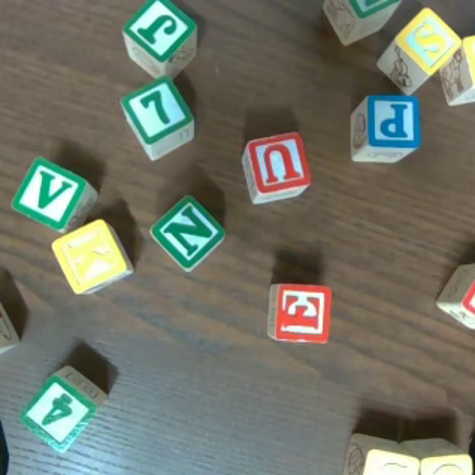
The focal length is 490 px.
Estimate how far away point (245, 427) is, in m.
0.284
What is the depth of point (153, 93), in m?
0.258
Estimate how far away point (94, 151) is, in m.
0.284
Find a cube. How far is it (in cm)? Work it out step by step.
Pixel: (61, 408)
Edge pixels: (40, 390), (85, 425)
Apparent size = sqrt((85 - 40)^2 + (425 - 390)^2) = 57 px
Physical size ≈ 2.9 cm
Distance = focal length * physical size / apparent size = 490 * 2.9 / 57 = 24.9 cm
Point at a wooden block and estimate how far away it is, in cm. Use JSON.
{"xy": [380, 472], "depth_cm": 25.9}
